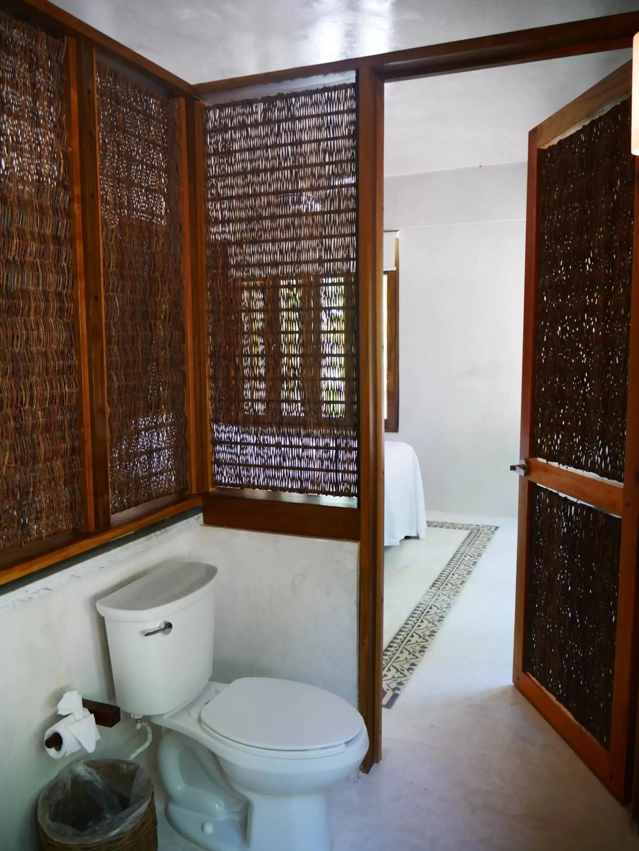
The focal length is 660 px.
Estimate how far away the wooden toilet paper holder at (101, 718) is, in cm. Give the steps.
Opposite edges: (44, 743), (120, 709)
True size ~ 21.6 cm
Apparent size = sqrt((120 - 44)**2 + (743 - 709)**2) = 83 px
Depth = focal length * true size / apparent size = 660 * 21.6 / 83 = 171.8 cm
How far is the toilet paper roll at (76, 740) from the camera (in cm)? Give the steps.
Opposite edges: (44, 745), (97, 727)
True size ~ 14.0 cm
Apparent size = sqrt((97 - 44)**2 + (745 - 727)**2) = 56 px
Depth = focal length * true size / apparent size = 660 * 14.0 / 56 = 165.0 cm
